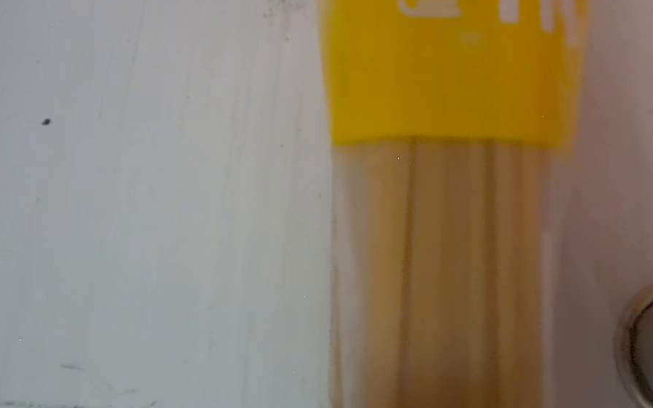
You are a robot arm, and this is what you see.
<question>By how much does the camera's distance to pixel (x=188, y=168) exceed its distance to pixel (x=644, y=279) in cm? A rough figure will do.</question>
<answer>5</answer>
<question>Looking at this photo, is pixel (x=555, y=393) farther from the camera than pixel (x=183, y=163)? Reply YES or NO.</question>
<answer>NO</answer>
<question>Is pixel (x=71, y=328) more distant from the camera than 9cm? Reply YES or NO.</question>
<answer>YES</answer>
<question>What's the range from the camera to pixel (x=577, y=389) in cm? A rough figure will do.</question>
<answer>11</answer>
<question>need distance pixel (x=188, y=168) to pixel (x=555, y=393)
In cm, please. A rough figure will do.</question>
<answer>12</answer>
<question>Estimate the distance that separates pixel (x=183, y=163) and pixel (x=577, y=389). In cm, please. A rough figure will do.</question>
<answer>12</answer>
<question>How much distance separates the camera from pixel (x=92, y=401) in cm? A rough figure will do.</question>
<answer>16</answer>
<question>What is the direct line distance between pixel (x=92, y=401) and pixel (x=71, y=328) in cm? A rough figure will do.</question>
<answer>2</answer>
